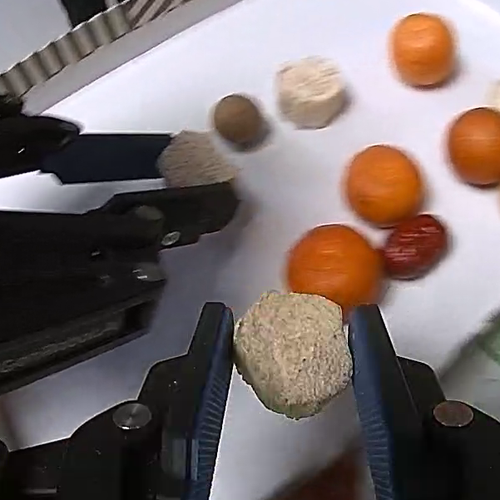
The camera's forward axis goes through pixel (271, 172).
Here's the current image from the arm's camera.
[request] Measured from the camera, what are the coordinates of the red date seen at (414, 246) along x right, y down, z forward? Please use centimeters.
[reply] (4.4, 2.1, 17.4)
